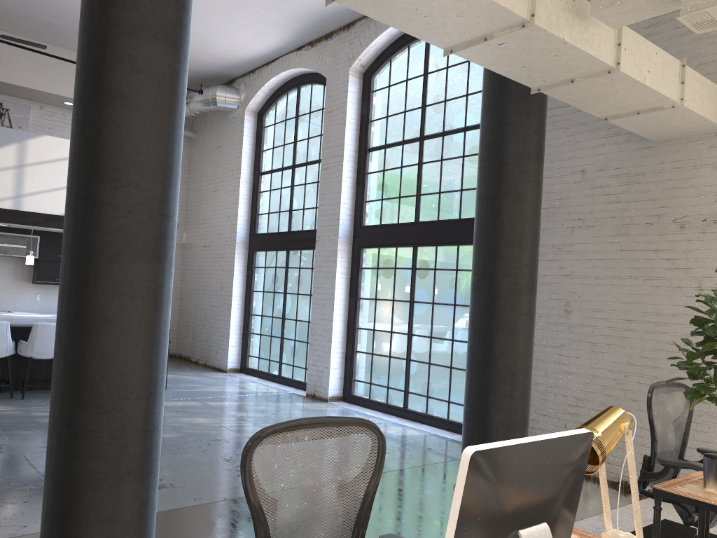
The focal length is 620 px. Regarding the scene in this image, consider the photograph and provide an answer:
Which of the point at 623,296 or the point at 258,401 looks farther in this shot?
the point at 258,401

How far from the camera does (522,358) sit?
4831 millimetres

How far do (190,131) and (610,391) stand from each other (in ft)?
32.8

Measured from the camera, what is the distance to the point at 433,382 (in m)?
7.62

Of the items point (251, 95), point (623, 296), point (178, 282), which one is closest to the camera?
point (623, 296)

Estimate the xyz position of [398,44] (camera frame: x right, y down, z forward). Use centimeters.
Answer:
(54, -319, 846)

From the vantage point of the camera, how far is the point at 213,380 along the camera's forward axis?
10.0m

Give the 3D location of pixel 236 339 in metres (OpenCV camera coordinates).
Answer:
(-2.20, 1.09, 11.16)

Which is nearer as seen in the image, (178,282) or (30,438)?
(30,438)

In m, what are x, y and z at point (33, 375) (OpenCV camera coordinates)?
(-4.28, 1.27, 8.18)

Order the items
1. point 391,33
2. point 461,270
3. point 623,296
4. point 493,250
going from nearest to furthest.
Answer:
point 493,250, point 623,296, point 461,270, point 391,33

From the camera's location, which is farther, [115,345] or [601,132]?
[601,132]

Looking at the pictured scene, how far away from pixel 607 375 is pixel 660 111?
232 centimetres

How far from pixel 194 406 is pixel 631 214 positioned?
5.48 metres

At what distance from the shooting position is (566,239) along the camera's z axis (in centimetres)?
598

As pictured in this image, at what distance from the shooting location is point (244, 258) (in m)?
11.2

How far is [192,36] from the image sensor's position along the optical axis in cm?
975

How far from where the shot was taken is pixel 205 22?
9226mm

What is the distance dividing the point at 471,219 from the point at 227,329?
5.58m

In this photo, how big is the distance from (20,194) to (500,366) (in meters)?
7.11

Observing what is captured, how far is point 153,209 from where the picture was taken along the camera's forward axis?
297 cm

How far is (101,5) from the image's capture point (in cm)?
290

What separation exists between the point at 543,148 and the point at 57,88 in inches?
352
